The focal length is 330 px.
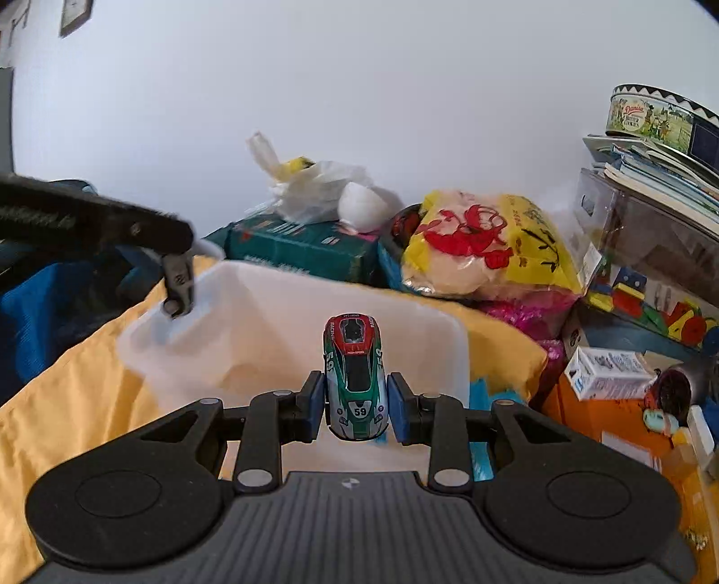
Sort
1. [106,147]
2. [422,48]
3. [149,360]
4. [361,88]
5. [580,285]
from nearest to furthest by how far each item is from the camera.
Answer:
[149,360] → [580,285] → [422,48] → [361,88] → [106,147]

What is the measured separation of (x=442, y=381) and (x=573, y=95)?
1.845 feet

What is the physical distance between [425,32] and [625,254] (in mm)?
510

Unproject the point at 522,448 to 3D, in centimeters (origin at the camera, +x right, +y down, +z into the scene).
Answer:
(3.7, 3.2, 6.3)

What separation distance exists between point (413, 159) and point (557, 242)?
0.316m

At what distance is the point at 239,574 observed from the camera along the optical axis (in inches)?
1.30

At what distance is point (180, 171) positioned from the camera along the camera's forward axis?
785mm

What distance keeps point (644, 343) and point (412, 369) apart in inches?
12.54

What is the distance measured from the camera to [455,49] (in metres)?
0.461

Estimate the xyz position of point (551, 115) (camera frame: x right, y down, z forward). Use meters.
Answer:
(0.353, -0.341, 0.463)

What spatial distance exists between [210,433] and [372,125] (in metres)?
0.647

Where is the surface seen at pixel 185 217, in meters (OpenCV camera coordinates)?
(-0.501, -0.250, 0.862)

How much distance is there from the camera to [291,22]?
1.680 feet

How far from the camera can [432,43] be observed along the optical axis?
18.45 inches

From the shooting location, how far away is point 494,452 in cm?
7.8

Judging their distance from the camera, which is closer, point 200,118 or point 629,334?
point 629,334

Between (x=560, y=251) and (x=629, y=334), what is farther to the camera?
(x=560, y=251)

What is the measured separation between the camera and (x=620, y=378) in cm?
26.9

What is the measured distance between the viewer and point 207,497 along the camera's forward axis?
0.048 m

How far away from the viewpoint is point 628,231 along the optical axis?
0.314 metres

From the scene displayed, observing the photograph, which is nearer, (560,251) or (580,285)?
(580,285)

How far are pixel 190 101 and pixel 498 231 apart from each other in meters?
0.790

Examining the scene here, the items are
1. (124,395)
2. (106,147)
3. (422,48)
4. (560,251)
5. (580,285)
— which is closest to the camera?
(124,395)
